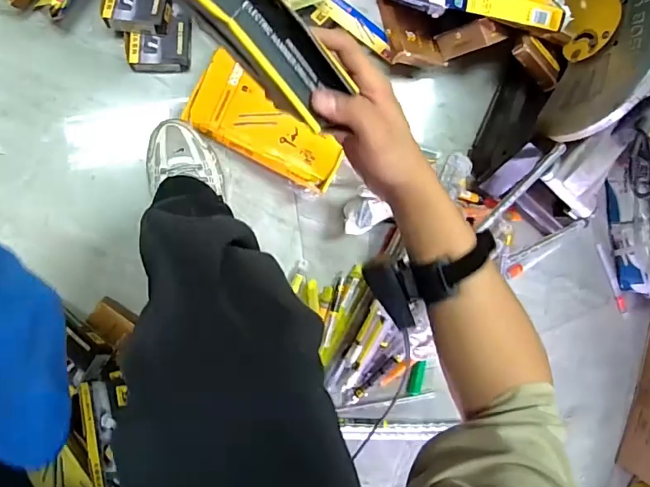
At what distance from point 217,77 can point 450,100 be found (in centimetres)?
45.8

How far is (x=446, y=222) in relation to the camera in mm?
407

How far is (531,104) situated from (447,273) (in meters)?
0.555

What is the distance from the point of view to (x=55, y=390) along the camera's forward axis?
0.275m

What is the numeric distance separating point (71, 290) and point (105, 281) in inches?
2.17

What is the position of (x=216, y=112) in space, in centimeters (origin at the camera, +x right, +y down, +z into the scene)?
(-15.8, -19.4, 72.4)

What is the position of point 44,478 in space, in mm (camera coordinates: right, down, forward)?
(-371, 352, 590)

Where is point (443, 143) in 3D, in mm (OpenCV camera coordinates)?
(231, -180, 938)

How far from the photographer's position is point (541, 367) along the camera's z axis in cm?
42.0

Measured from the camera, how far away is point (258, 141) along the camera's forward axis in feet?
2.425

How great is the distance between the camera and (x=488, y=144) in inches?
33.83

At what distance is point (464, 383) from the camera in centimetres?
42.2

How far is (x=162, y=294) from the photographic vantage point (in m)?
0.425

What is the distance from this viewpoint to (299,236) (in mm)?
825

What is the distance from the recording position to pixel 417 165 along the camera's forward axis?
386 mm
